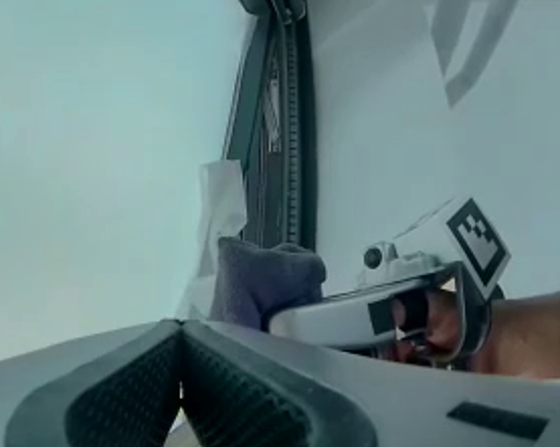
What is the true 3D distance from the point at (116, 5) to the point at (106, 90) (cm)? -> They're about 10.5cm apart.
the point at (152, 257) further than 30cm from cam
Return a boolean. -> True
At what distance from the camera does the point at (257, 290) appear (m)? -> I'd say 0.174m.
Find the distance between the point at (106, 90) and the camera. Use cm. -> I'd say 27.5cm.
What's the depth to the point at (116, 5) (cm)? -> Approximately 25.4cm.
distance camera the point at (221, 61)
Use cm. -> 51.0cm.
